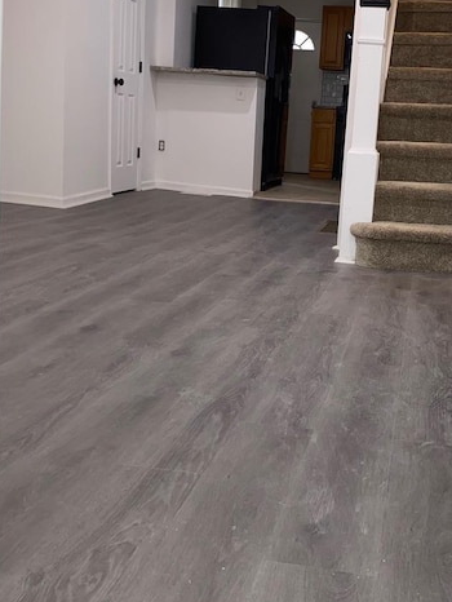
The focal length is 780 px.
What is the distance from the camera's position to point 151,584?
4.13 feet

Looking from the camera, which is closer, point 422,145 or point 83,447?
point 83,447

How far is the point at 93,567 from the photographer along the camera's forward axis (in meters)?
1.30

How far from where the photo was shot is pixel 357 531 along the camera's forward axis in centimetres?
143

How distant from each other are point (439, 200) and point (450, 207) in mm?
64

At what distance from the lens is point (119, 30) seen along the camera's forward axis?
6.11 meters

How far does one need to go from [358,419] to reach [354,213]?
212cm

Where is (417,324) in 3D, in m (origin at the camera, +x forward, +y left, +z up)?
(2.81, -0.70, -0.09)

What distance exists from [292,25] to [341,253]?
4940mm

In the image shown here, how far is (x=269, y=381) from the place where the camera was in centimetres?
218

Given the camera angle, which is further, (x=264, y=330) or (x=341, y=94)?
(x=341, y=94)

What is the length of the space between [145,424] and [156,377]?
0.32 metres

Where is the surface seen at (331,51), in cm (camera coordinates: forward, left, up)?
(967, -134, 319)

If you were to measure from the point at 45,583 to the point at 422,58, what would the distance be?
4126 mm

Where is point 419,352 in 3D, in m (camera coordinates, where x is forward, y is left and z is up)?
(2.49, -0.62, -0.16)

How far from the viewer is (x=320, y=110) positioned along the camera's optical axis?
9702mm

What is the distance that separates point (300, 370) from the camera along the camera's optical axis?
2.29m

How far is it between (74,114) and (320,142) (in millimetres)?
4871

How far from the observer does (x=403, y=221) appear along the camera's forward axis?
3962 millimetres

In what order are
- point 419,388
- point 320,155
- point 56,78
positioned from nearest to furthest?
point 419,388, point 56,78, point 320,155

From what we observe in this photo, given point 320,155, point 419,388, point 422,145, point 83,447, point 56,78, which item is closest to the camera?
point 83,447

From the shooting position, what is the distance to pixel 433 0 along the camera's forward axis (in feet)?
15.9

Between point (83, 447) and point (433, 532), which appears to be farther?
point (83, 447)
